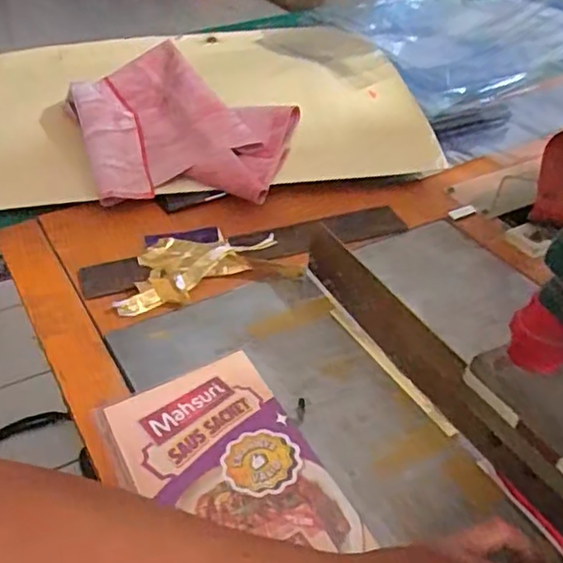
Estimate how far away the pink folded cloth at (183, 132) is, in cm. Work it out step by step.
Opposite edges: (70, 110), (299, 110)
Real size ~ 28.6 cm
Size in pixels = 299 - 70 = 229 px
Focal length ~ 630 px
Distance = focal length * real size / size in pixels = 630 * 28.6 / 229 = 78.7 cm
